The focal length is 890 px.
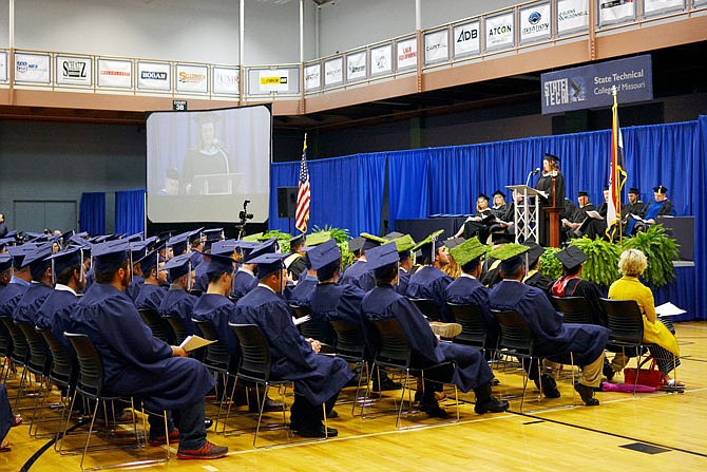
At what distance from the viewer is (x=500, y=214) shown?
56.6ft

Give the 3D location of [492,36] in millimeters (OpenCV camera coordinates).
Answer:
(3070, -4412, 19609)

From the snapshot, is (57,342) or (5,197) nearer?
(57,342)

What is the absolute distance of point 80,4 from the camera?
91.9 feet

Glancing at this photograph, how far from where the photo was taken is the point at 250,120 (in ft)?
69.4

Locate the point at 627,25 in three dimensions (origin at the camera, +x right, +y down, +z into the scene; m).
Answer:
(5.10, -3.91, 16.52)

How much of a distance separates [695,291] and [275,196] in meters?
14.6

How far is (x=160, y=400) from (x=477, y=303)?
324 centimetres

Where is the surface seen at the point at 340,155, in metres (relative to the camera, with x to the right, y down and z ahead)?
(-0.44, -2.65, 29.33)

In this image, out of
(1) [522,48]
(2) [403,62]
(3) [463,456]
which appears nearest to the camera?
(3) [463,456]

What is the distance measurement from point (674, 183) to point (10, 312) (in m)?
12.3

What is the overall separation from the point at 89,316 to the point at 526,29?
14709 millimetres

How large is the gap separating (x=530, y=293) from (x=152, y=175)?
52.6 ft

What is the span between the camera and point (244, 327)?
21.2 feet

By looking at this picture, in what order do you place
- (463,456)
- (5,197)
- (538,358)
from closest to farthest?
(463,456) < (538,358) < (5,197)

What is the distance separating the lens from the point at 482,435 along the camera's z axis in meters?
6.71

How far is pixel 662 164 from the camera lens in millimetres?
16375

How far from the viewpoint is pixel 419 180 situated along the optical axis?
22125 millimetres

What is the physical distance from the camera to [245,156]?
21.3m

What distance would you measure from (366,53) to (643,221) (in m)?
10.9

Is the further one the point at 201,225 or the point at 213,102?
the point at 213,102

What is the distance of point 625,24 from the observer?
16516 millimetres

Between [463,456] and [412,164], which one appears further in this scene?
[412,164]
